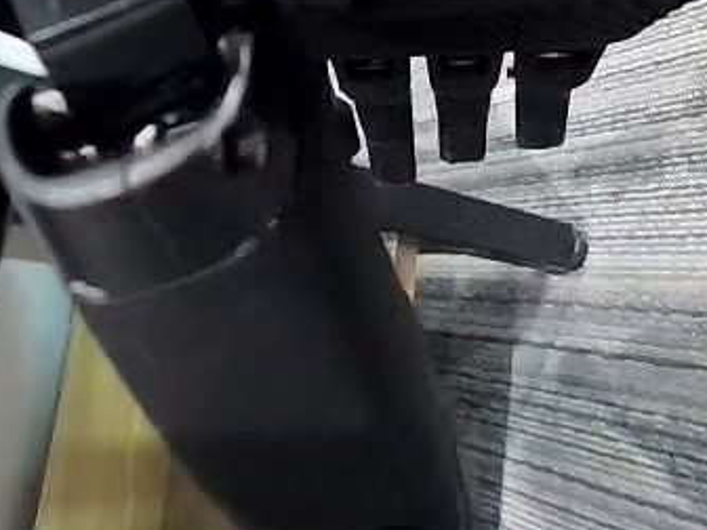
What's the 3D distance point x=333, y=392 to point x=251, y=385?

They're about 0.010m apart.

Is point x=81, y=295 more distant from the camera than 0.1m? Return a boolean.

False

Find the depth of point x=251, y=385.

I'd estimate 0.074m.

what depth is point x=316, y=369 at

Approximately 0.074m.

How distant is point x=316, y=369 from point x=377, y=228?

I'd say 0.018m.

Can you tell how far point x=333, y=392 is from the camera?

Maybe 0.076m.

